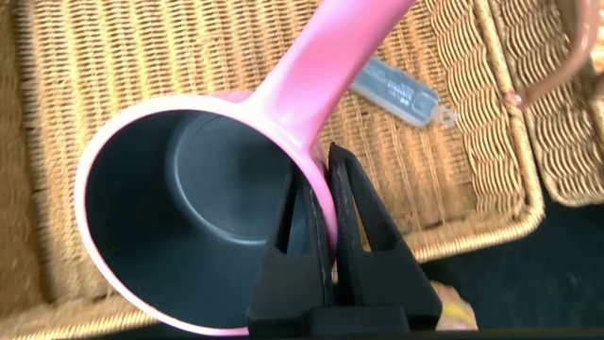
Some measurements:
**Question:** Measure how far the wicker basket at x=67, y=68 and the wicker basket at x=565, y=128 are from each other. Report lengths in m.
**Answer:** 0.441

